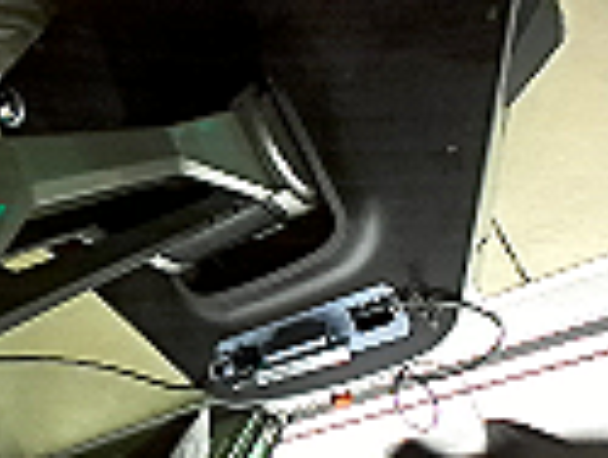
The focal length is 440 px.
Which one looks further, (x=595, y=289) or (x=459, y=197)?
(x=595, y=289)

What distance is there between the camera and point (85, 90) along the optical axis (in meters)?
0.550

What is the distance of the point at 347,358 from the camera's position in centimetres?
42.4

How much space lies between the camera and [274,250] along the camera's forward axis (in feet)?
1.543

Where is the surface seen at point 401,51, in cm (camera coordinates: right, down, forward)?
(8.6, -15.8, 39.3)

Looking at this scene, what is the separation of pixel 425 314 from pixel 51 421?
47.58 inches

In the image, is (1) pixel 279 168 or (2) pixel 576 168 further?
(2) pixel 576 168

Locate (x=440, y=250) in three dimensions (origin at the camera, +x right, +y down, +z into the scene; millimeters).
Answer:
(123, 20, 404)

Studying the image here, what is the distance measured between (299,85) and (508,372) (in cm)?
62.1

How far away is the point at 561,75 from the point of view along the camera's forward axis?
63.6 cm

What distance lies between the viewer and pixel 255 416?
824 millimetres

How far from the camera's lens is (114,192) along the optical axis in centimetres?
25.3

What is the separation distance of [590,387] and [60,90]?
90.1cm

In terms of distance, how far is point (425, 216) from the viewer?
1.322ft

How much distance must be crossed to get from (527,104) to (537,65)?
23.8cm

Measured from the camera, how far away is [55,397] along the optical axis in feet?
3.797

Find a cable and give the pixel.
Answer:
(36, 358)

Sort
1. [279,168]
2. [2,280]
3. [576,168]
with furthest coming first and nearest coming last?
[576,168] > [279,168] > [2,280]
